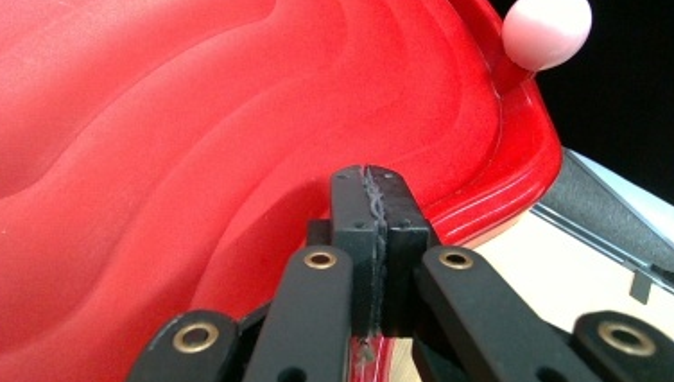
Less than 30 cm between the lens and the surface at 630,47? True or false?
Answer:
False
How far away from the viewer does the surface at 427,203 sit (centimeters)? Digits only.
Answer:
13.4
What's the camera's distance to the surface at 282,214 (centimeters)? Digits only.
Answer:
10.3
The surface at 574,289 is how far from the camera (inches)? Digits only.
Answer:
19.5
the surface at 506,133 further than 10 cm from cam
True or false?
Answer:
True
